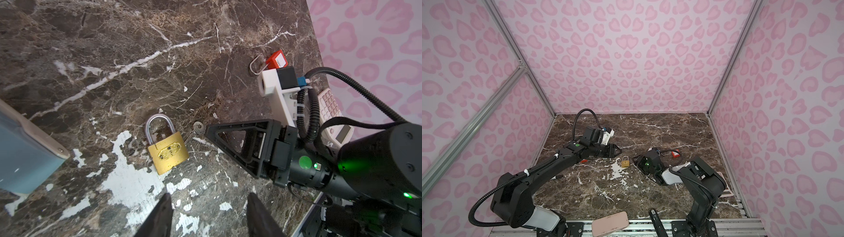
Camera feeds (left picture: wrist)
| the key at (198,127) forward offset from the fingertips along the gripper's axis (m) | 0.163 |
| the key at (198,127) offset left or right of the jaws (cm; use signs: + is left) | 1.4 |
